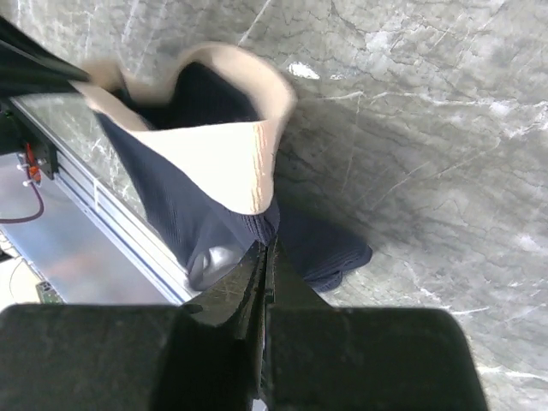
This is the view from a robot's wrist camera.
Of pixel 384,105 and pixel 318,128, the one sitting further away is pixel 318,128.
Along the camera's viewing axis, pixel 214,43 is 0.249 meters out.
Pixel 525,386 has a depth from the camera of 0.209 meters.
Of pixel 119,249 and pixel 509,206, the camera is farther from pixel 119,249.
